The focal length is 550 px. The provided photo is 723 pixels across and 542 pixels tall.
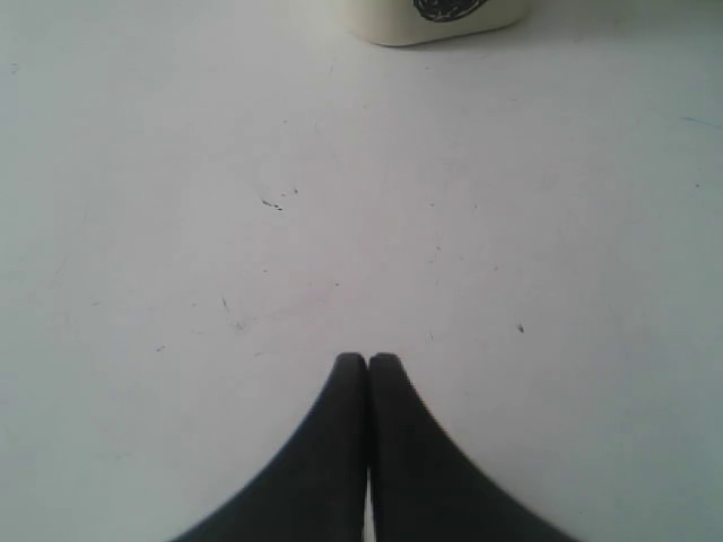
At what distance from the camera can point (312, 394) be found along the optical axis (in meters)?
0.21

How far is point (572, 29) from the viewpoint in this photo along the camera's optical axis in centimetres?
45.8

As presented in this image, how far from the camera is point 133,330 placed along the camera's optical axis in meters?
0.28

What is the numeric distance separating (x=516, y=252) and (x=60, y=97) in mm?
355

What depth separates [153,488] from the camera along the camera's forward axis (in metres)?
0.23

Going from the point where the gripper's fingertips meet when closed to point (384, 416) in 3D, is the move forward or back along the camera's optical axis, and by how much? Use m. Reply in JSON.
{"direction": "back", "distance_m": 0.032}

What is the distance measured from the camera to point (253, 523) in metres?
0.06

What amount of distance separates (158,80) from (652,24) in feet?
1.31

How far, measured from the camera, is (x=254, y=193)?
34.9 centimetres

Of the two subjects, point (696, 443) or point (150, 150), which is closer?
point (696, 443)

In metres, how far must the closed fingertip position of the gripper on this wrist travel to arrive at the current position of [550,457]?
0.14

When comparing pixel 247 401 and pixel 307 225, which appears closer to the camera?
pixel 247 401

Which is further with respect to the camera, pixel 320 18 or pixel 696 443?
pixel 320 18

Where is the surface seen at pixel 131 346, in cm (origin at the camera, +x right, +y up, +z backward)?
(-11.1, -4.9, -27.3)

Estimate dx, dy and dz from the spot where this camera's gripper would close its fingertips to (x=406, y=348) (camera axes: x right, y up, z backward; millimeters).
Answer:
(21, -17, -147)

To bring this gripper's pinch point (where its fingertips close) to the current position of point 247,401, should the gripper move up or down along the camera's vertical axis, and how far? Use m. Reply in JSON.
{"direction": "down", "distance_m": 0.037}

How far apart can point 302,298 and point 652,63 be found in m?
0.33

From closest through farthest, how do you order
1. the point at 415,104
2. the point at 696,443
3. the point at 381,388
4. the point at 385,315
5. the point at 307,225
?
the point at 381,388, the point at 696,443, the point at 385,315, the point at 307,225, the point at 415,104

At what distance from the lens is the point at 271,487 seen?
6.8cm

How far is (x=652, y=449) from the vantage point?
230mm

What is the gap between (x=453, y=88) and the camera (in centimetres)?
41.5

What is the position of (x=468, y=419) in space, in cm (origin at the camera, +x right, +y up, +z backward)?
(4.6, -7.4, -23.8)

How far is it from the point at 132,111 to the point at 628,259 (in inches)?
13.72

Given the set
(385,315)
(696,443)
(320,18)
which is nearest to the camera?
(696,443)

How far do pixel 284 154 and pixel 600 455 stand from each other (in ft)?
0.83

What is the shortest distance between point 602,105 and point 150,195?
31.4 centimetres

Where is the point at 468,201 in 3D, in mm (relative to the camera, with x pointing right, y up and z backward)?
(66, 27, -339)
